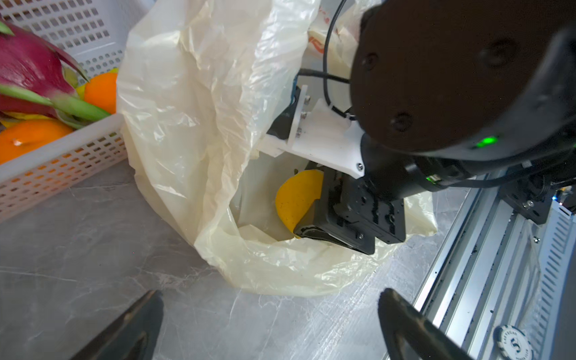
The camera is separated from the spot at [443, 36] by 3 in.
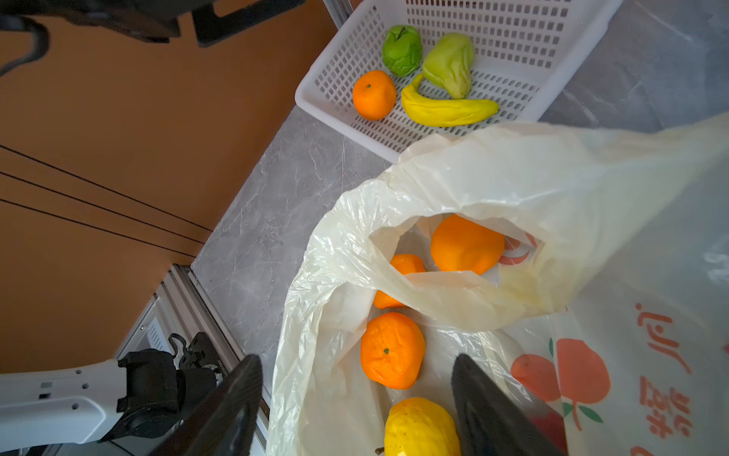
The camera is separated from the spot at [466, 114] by 14 in.
